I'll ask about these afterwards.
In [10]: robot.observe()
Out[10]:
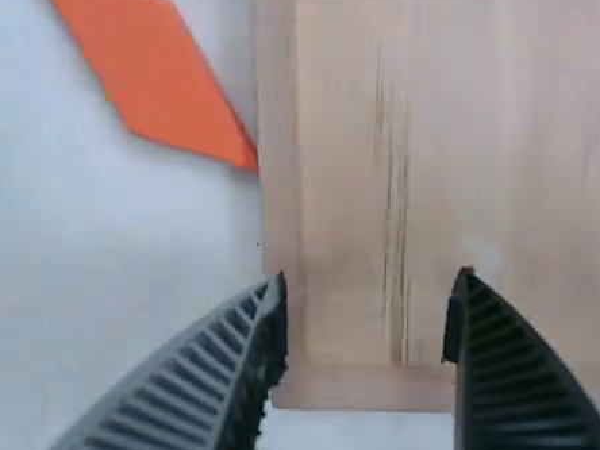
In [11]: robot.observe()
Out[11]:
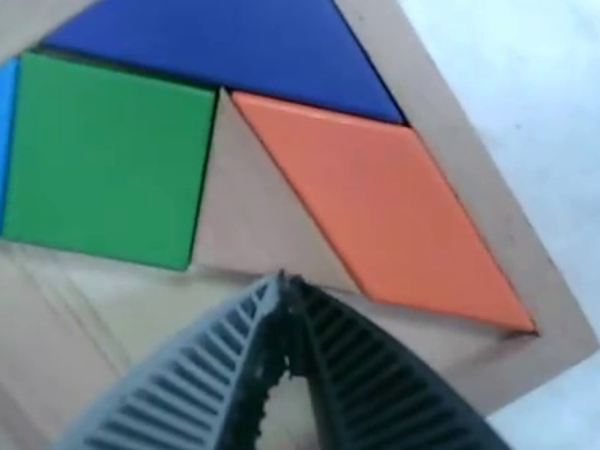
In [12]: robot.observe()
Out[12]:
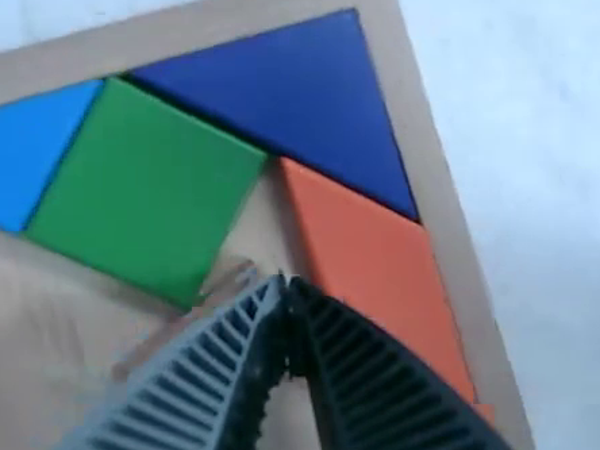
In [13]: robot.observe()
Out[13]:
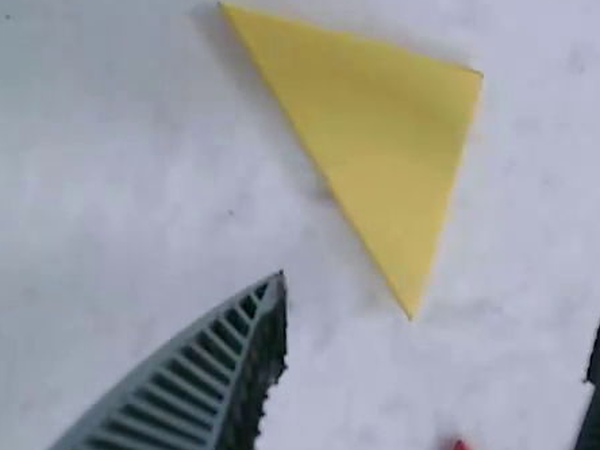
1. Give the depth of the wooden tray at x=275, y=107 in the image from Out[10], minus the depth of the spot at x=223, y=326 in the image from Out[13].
49 mm
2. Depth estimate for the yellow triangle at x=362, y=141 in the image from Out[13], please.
160 mm
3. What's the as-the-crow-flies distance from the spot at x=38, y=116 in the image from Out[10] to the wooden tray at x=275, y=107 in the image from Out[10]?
66 mm
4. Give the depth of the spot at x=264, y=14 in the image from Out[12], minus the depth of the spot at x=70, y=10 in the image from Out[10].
-32 mm
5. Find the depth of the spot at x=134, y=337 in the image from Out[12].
134 mm
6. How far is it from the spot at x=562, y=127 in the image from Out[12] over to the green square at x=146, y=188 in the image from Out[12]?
101 mm
